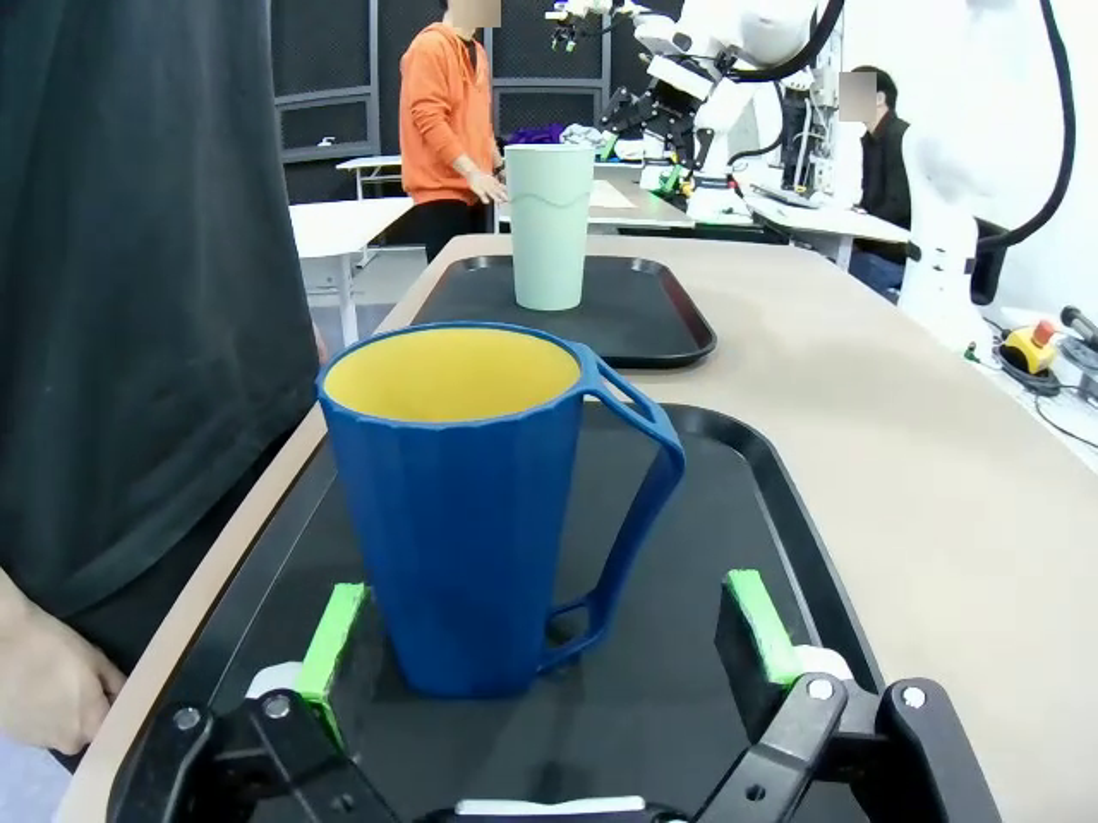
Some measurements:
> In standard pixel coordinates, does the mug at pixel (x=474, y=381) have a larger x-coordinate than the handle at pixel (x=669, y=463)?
no
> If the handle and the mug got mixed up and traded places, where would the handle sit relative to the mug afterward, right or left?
left
